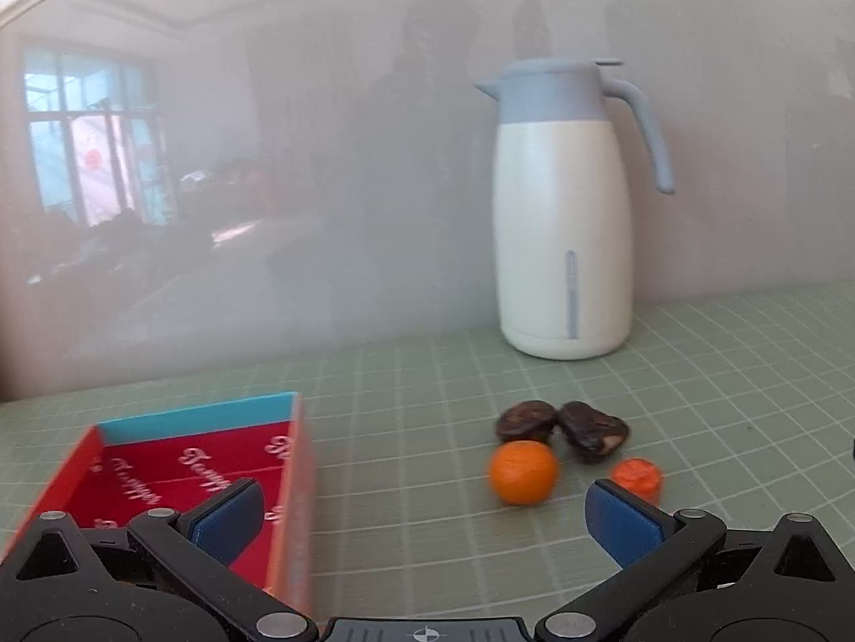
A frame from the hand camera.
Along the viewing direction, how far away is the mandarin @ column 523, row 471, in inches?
10.2 inches
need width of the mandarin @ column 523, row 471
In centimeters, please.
4.0 centimeters
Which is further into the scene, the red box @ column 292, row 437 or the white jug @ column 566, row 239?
the white jug
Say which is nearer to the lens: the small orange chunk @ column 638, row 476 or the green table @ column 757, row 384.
the small orange chunk
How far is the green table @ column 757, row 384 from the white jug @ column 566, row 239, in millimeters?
203 millimeters
